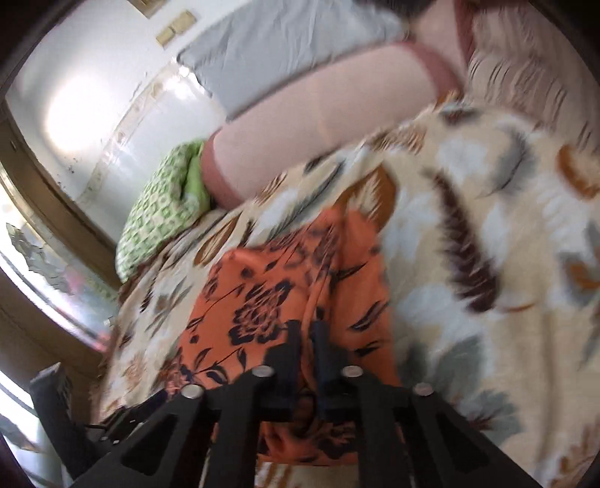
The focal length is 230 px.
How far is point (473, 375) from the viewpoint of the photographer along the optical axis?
0.390 ft

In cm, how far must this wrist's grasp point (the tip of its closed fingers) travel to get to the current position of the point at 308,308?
4.0

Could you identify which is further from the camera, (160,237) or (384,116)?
(160,237)

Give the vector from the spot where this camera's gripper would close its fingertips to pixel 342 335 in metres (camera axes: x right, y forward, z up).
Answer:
(0.027, 0.031, -0.015)

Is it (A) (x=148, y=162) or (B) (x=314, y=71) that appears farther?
(A) (x=148, y=162)

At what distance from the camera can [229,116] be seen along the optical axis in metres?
0.61

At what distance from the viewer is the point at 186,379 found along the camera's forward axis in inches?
6.57

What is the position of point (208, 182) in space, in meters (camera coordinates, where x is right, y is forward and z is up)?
(-0.293, 0.633, 0.251)

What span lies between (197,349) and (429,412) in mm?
199

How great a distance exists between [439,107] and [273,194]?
47.6 centimetres

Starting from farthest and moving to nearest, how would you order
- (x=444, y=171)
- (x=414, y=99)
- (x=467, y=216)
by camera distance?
1. (x=414, y=99)
2. (x=444, y=171)
3. (x=467, y=216)

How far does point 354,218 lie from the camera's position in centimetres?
25.1

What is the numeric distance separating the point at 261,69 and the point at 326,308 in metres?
0.70

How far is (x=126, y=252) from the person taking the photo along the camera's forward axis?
26.00 inches

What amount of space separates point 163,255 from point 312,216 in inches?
20.16

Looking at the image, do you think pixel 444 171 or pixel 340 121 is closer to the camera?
pixel 444 171

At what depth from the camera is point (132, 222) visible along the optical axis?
645 millimetres

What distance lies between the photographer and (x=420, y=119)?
0.38m

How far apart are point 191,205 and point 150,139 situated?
0.54 meters

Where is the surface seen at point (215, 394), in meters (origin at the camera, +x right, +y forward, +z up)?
(-0.032, 0.071, -0.048)

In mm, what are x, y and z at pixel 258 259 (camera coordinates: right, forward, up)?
(-53, 270, 6)

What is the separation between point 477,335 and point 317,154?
0.54m

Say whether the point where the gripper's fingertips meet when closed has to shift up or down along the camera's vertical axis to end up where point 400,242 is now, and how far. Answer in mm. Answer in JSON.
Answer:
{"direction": "up", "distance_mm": 61}

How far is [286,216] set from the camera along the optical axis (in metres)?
0.41

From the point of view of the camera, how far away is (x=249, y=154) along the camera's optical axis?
560 millimetres

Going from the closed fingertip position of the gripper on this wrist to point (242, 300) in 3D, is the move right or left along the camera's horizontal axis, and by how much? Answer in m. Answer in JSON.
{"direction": "left", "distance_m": 0.062}

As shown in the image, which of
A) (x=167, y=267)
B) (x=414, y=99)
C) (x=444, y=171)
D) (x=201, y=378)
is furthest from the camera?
(x=167, y=267)
